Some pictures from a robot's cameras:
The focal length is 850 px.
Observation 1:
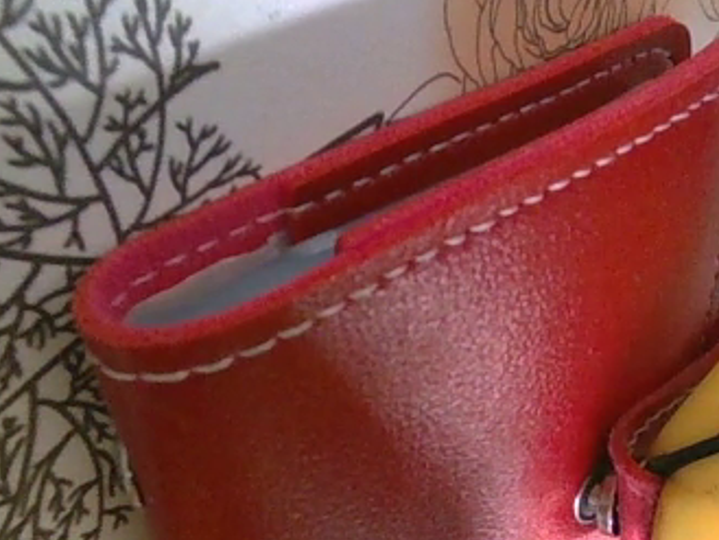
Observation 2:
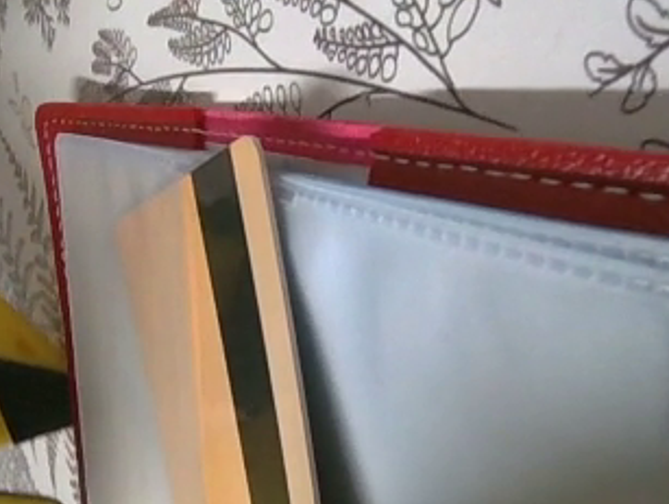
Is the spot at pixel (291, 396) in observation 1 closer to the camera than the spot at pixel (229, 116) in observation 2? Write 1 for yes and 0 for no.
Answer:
1
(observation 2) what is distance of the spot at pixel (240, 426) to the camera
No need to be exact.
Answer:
10 cm.
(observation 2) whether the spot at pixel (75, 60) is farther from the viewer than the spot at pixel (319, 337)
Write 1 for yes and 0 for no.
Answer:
1
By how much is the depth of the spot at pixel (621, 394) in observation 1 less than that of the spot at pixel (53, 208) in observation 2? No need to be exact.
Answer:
6 cm.
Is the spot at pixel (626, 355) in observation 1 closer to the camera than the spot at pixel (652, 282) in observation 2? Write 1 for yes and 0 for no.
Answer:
0
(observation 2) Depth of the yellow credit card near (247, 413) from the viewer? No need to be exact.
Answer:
10 cm.
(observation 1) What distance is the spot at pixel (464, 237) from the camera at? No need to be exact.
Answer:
7 cm.
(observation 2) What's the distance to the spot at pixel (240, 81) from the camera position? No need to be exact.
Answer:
11 cm.
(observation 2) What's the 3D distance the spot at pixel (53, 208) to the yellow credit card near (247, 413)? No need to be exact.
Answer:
8 cm.
